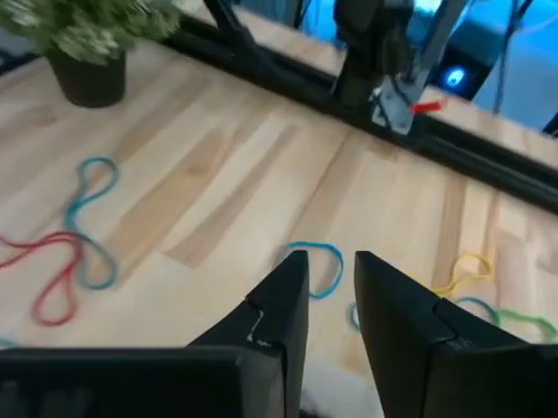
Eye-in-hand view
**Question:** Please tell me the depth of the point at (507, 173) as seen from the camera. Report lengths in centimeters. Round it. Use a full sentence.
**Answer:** The estimated depth of the point at (507, 173) from the camera is 47cm.

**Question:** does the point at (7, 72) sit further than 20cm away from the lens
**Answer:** yes

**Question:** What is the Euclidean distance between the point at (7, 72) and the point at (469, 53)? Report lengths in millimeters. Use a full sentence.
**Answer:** The estimated distance from the point at (469, 53) to the point at (7, 72) is 1591mm.

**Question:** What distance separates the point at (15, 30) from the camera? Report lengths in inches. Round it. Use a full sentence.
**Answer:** From the lens, the point at (15, 30) is about 12in away.

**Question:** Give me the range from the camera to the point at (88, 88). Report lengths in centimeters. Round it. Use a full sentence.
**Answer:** The point at (88, 88) lies at roughly 41cm from the camera.

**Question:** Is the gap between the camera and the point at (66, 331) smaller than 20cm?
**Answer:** no

